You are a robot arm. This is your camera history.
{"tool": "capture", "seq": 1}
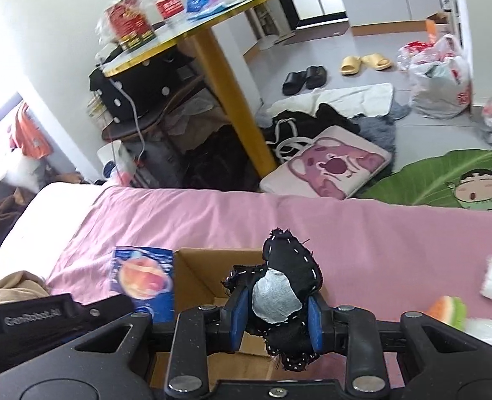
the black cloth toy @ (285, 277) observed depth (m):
0.123
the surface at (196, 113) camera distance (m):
1.430
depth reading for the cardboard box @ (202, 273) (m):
0.330
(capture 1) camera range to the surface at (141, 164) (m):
1.233
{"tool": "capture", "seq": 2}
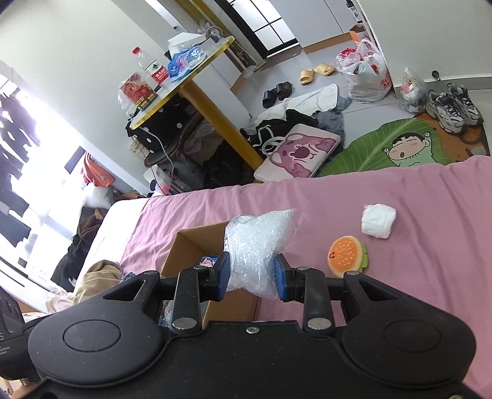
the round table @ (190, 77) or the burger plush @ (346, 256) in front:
burger plush
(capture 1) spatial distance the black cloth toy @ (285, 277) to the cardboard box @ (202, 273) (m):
0.222
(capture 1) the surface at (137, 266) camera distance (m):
0.218
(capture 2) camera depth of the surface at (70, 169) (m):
1.847
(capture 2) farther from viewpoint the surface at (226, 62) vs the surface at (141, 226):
surface at (226, 62)
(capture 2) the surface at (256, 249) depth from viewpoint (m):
0.131
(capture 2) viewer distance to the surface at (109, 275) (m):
0.525
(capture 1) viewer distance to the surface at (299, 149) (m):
1.103
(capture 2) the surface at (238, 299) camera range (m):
0.281
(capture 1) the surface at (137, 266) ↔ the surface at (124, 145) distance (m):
1.119
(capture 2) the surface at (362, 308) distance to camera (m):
0.062
